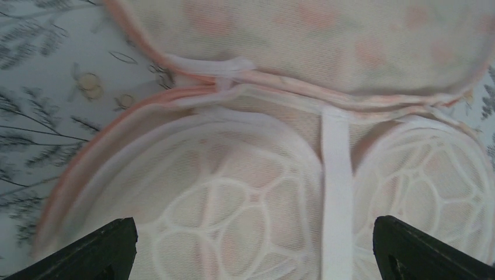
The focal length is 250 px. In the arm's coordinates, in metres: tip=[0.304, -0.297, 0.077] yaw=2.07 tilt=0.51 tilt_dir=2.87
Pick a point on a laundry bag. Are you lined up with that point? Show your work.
Laundry bag: pixel (255, 164)
Going straight down, the gripper lands at: (214, 187)
Gap right in the image ≈ 0.027 m
Gap up in the image ≈ 0.012 m
Image right, in the arm's axes = (cos(yaw), sin(yaw)) = (cos(2.07), sin(2.07)) = (-0.479, 0.878)
Image up, in the arm's axes = (-sin(yaw), cos(yaw)) = (-0.878, -0.479)
Move = gap right * image right + gap up * image up = 0.027 * (-0.479, 0.878) + 0.012 * (-0.878, -0.479) = (-0.023, 0.018) m
Target = tip + move = (0.304, -0.297) + (-0.023, 0.018) = (0.281, -0.279) m
Length of the move = sqrt((-0.023)^2 + 0.018^2) = 0.029 m
Lined up (within 0.02 m)? 0.029 >= 0.02, so no
